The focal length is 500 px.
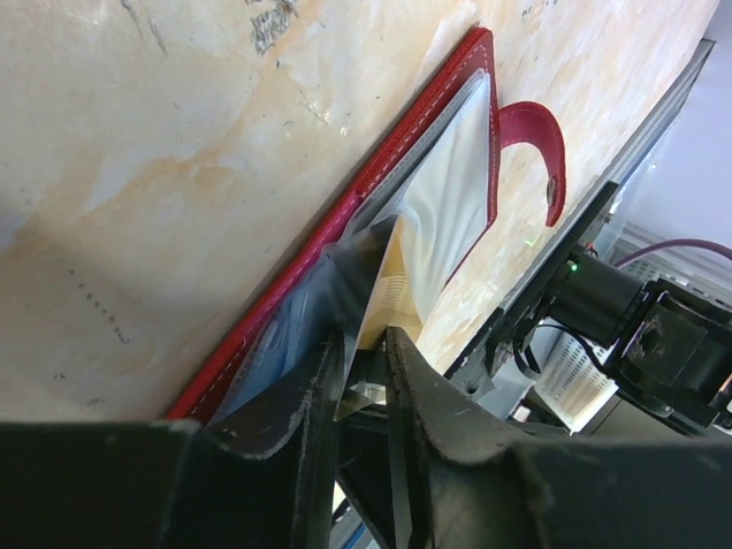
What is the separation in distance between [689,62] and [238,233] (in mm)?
558

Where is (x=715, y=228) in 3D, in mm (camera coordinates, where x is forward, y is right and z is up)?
(655, 460, 61)

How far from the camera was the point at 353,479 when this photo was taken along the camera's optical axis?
14.7cm

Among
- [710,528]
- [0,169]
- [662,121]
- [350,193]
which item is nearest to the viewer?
[710,528]

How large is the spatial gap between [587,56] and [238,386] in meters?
0.203

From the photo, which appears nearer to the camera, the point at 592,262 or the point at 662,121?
the point at 592,262

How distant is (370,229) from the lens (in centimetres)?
13.3

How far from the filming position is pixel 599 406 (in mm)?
793

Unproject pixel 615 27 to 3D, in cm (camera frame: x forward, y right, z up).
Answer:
(22.6, 11.3, 11.3)

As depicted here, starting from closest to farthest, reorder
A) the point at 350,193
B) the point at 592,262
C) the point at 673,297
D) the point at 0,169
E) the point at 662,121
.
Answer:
the point at 0,169 < the point at 350,193 < the point at 673,297 < the point at 592,262 < the point at 662,121

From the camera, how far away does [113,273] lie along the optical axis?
0.265 feet

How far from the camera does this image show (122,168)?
0.073 meters

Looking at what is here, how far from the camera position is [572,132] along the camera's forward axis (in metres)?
0.264

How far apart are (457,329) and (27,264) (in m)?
0.245

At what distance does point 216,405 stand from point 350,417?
0.151 feet

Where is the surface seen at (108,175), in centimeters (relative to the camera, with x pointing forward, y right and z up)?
(7.1, -3.7, 1.4)

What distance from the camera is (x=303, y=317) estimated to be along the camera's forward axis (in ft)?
0.416

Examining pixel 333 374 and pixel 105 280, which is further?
pixel 333 374

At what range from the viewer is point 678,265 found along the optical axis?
706mm

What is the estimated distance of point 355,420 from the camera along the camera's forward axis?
151 millimetres

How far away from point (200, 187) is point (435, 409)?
0.184ft

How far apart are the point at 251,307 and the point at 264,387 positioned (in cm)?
2.6

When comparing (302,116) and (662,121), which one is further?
(662,121)
